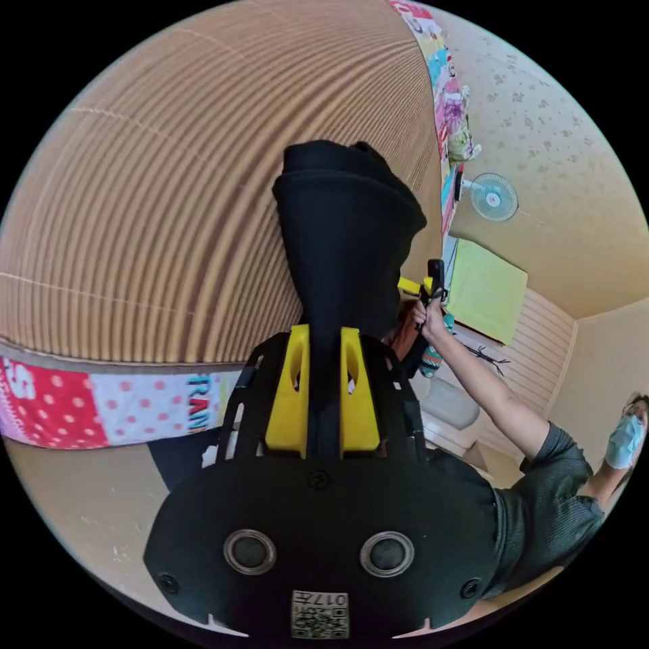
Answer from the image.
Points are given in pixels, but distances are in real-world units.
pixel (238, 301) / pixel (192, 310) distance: 0.03 meters
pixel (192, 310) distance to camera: 0.09 meters
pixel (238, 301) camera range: 0.11 meters
